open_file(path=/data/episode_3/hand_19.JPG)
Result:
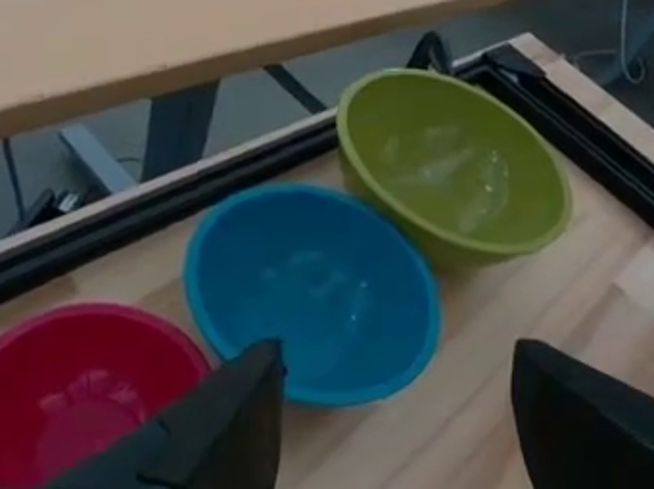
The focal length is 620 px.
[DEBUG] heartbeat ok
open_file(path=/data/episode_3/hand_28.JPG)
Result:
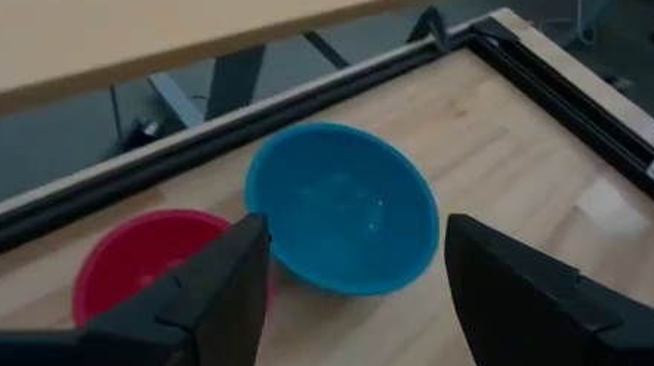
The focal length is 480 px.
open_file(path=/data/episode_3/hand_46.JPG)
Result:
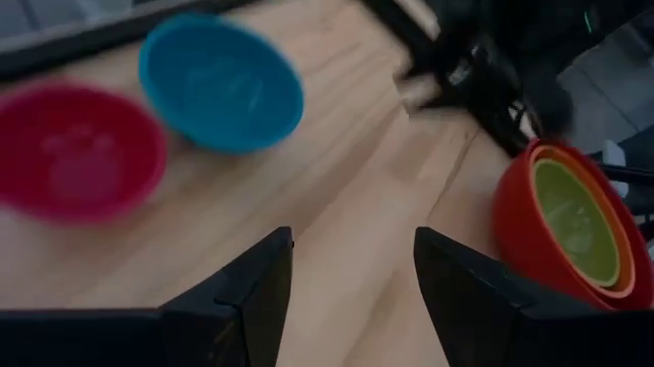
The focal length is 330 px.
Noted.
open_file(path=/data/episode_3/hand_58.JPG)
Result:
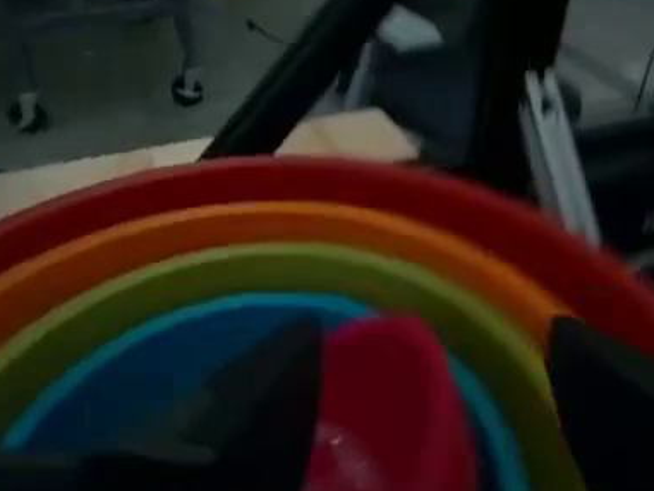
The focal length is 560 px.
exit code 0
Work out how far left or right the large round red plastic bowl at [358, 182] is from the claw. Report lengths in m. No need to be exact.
0.03 meters left.
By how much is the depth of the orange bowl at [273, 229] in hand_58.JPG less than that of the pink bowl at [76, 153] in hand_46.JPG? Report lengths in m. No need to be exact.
0.04 meters.
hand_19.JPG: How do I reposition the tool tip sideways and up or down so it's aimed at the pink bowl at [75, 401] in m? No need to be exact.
0.16 meters left; 0.13 meters down.
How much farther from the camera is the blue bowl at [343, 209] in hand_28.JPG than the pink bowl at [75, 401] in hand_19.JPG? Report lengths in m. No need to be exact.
0.10 meters.
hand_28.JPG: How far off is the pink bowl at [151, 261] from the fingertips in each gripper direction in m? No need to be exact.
0.13 meters left; 0.13 meters down; 0.19 meters forward.
